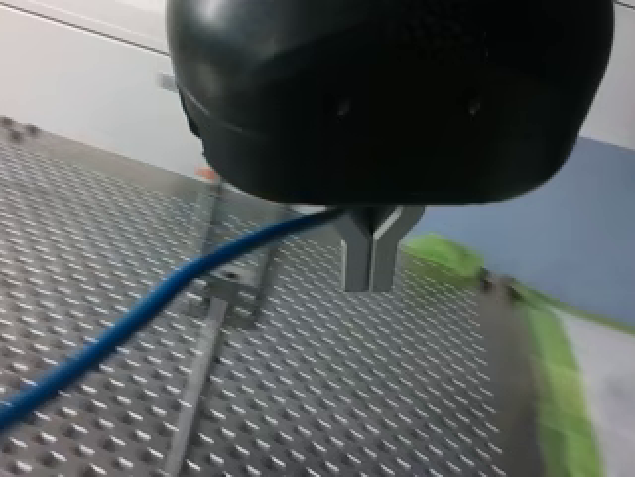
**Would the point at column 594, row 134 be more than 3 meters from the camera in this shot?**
no

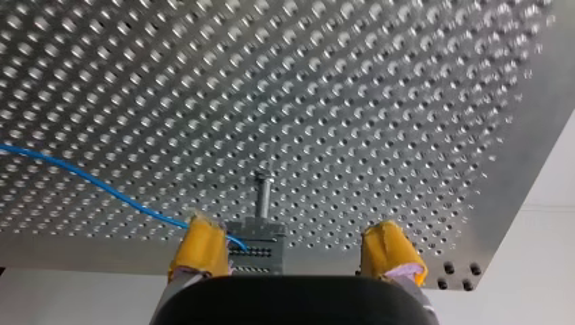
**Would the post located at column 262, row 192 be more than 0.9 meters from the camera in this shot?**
no

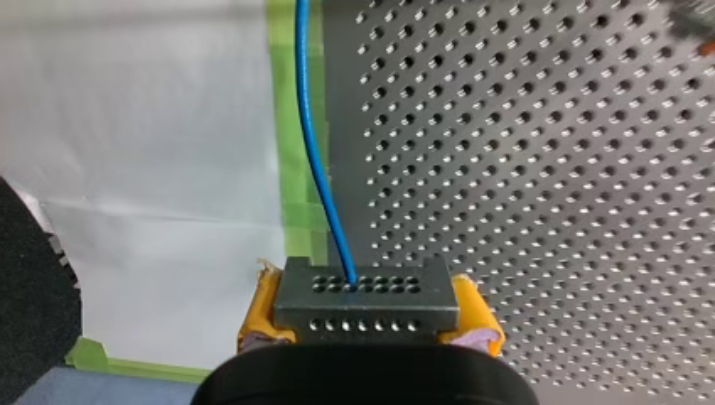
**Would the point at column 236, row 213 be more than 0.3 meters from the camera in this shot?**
yes

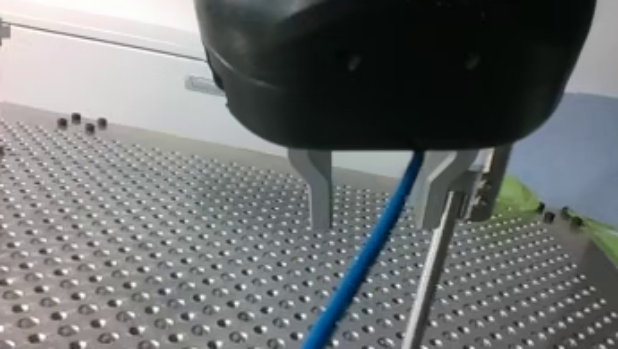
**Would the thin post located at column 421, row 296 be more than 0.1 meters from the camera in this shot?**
yes

